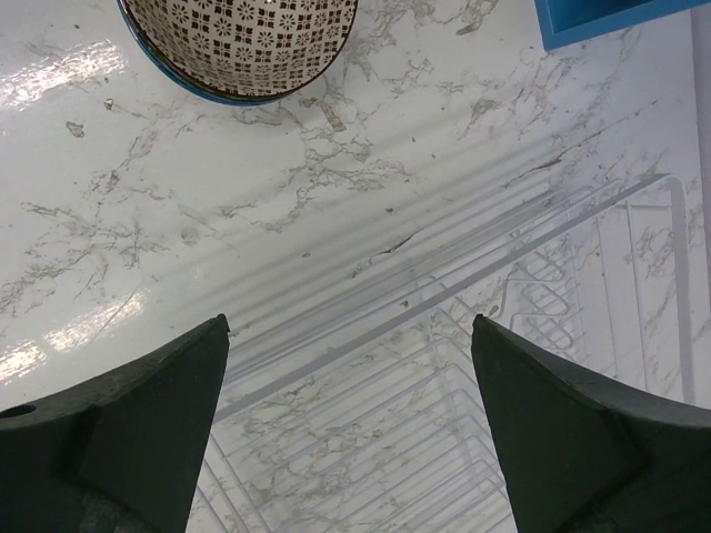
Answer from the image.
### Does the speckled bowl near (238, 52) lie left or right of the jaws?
left

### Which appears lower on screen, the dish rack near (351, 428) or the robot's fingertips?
the dish rack near (351, 428)

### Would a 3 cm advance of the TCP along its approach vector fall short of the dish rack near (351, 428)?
yep

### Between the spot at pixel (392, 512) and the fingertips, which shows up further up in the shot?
the fingertips

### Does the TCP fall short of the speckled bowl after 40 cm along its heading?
nope

